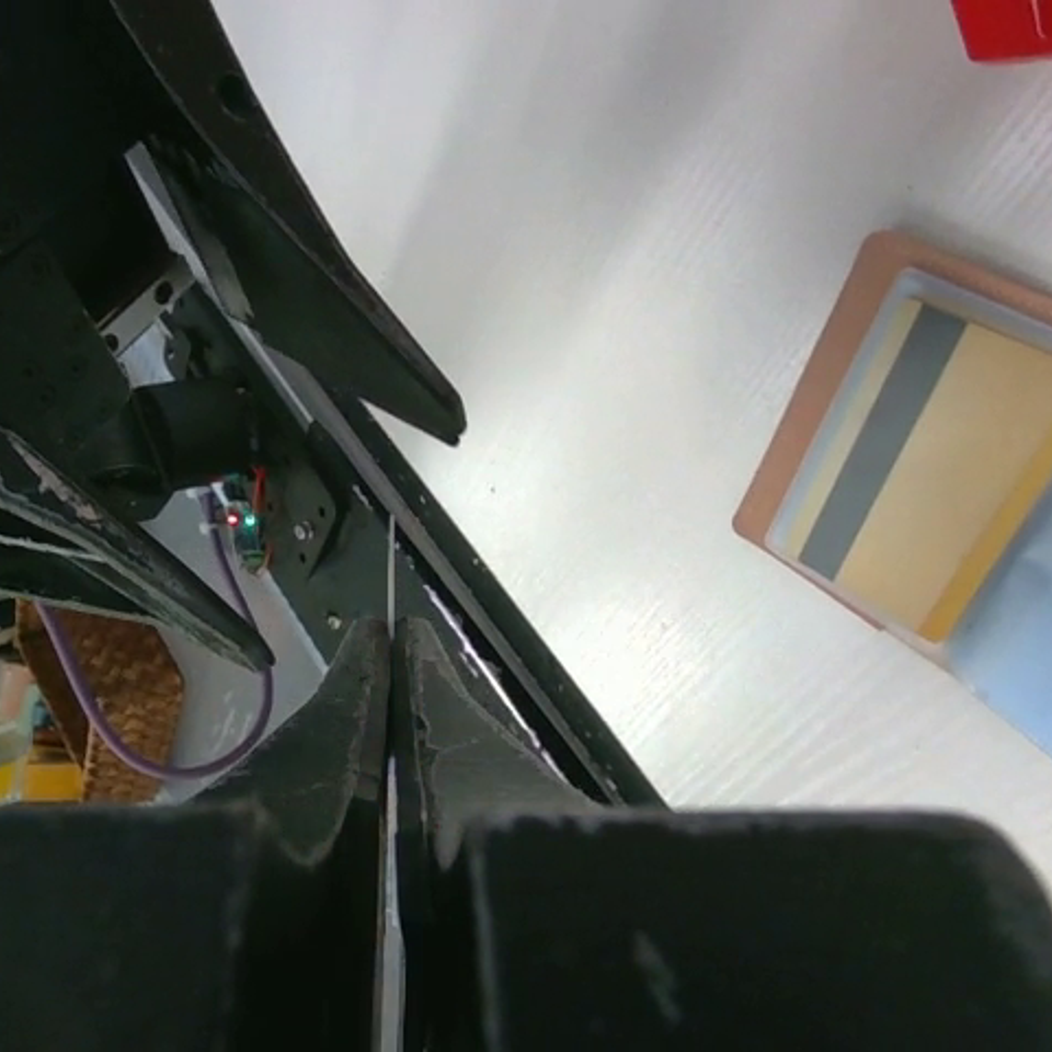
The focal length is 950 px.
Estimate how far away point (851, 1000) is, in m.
0.030
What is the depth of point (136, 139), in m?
0.193
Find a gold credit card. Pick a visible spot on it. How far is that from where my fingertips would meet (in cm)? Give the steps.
Where the fingertips would meet: pixel (390, 636), depth ≈ 15.0 cm
Gold credit card: pixel (963, 410), depth ≈ 25.1 cm
Forward = object depth - fingertip depth = 25.1 - 15.0 = 10.1 cm
Right of the fingertips ≈ 15.2 cm
Down from the fingertips ≈ -4.8 cm
Distance = √(forward² + right² + down²) = √(10.1² + 15.2² + (-4.8)²) = 18.9 cm
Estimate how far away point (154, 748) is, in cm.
76.8
